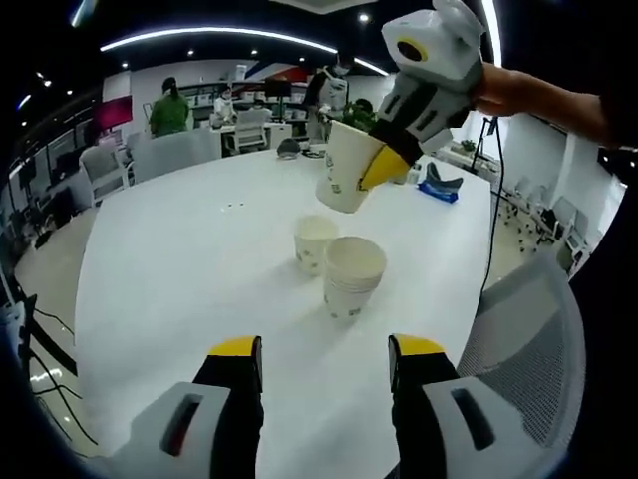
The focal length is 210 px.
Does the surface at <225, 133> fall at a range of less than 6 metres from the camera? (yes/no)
Yes
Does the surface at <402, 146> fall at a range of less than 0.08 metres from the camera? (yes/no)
No
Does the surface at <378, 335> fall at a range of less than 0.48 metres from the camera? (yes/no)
Yes
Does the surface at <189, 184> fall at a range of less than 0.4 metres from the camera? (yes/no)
No
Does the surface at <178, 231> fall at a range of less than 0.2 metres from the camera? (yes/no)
No
